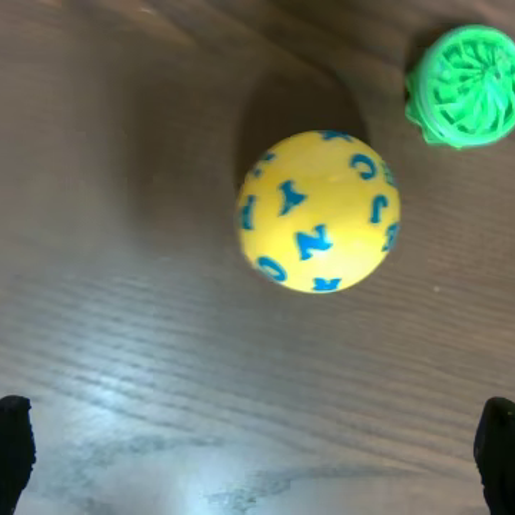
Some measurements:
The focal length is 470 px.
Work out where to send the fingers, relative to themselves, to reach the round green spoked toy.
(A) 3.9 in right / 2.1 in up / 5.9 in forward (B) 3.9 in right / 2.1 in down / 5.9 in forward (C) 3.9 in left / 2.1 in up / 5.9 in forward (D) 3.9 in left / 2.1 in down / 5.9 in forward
(A)
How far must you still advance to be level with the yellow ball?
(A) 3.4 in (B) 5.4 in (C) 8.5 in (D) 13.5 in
(A)
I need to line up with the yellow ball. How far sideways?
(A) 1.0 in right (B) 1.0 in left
(A)
